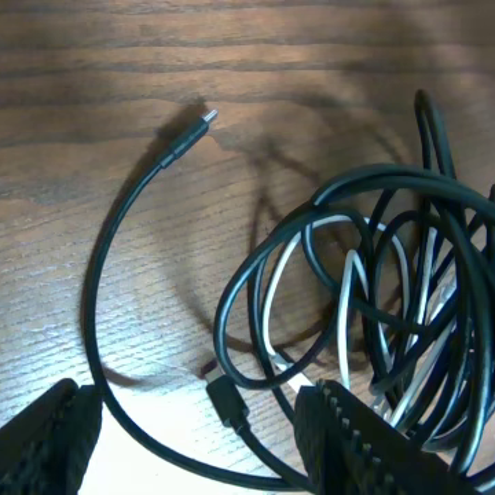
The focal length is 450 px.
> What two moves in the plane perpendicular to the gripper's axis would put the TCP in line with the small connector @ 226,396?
0.5in to the right and 2.9in down
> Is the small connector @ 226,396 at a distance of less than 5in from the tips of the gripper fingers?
yes
